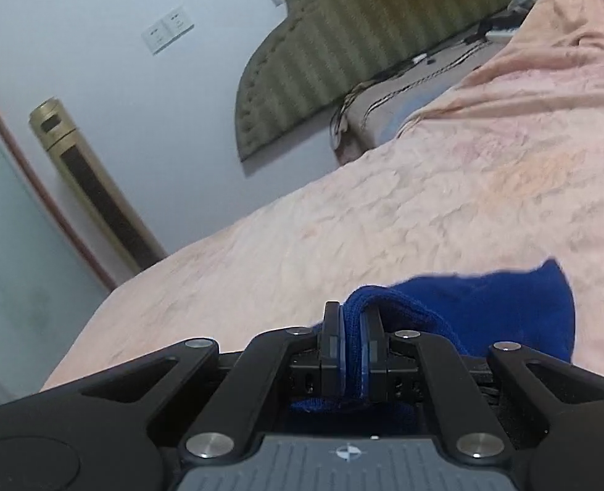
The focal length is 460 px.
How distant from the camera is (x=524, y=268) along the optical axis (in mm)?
317

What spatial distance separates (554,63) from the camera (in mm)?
530

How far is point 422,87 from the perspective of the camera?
1082 mm

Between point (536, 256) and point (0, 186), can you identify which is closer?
point (536, 256)

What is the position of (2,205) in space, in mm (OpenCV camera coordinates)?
(-1053, -111, 1351)

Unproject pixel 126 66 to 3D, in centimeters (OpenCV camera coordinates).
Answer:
(-63.4, -61.1, 144.3)

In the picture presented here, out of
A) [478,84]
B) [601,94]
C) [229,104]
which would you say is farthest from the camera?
[229,104]

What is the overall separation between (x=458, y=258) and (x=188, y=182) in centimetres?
136.3

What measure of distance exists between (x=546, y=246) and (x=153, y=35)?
1.488 m

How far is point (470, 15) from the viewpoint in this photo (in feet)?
4.513

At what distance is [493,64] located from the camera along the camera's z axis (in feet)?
2.107

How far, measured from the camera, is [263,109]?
1491mm

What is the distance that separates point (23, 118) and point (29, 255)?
1.752 feet

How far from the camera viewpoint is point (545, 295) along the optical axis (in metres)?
0.266

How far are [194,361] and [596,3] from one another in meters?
0.740

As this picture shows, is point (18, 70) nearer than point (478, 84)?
No

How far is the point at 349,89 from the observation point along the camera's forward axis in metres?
1.474

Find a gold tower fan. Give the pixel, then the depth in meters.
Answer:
(93, 178), 1.342 meters
